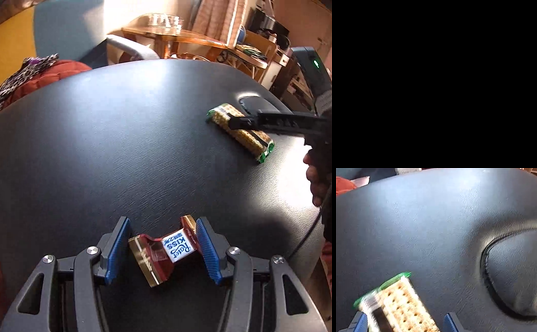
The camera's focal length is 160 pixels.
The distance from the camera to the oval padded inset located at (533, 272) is 15.5 cm.
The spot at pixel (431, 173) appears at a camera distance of 30.3 cm.
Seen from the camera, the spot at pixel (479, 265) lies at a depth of 16.6 cm.
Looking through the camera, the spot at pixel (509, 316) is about 13.1 cm away.
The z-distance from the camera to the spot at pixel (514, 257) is 16.9 cm.
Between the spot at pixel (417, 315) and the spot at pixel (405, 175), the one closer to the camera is the spot at pixel (417, 315).
